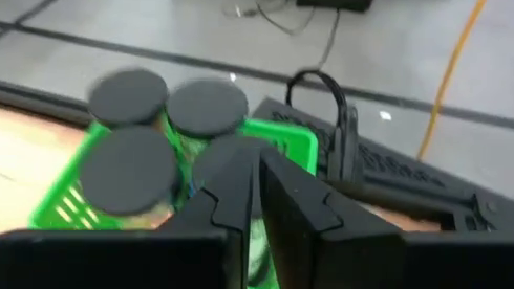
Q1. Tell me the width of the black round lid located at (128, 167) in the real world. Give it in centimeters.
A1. 4.5 cm

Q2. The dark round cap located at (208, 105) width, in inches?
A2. 1.8 in

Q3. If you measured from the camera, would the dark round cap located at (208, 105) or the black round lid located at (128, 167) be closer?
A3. The black round lid

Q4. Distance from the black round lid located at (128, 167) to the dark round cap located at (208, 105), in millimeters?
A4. 58 mm

